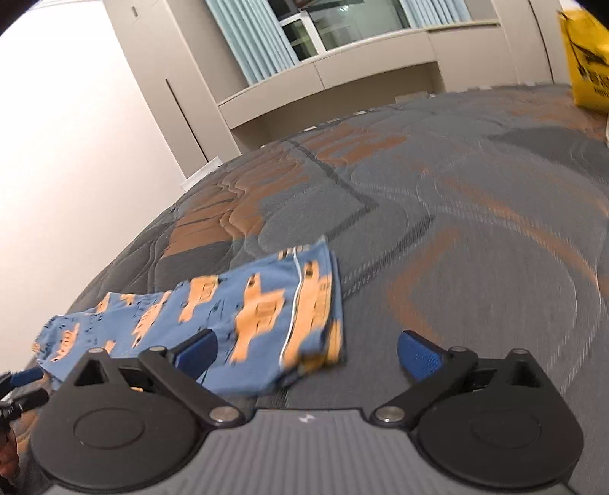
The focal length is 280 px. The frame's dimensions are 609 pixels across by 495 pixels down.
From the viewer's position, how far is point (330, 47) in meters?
1.782

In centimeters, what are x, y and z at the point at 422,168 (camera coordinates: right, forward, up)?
(16.9, 37.7, 14.0)

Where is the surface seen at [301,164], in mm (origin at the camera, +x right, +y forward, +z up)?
(-16, 656, 240)

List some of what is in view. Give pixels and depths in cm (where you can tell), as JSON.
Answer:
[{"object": "white wall", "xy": [76, 152]}, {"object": "yellow bag", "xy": [587, 61]}, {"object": "pants", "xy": [236, 320], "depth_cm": 23.1}]

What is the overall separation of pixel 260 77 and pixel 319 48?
0.528 metres

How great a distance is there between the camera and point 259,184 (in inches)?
25.73

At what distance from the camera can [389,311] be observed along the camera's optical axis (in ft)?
0.648

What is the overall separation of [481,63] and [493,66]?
0.076 metres

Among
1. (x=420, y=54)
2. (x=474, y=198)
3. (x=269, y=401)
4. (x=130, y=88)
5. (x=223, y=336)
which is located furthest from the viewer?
(x=130, y=88)

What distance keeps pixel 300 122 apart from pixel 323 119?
18.4 centimetres

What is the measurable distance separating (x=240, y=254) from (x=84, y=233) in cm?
153.3

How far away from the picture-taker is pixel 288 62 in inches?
67.08

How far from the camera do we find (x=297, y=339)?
0.601 feet

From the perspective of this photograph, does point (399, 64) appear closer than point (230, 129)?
Yes

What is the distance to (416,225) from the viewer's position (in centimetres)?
27.0

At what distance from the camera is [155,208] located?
5.753 feet

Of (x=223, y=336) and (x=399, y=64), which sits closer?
(x=223, y=336)

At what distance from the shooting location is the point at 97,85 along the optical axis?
4.130ft
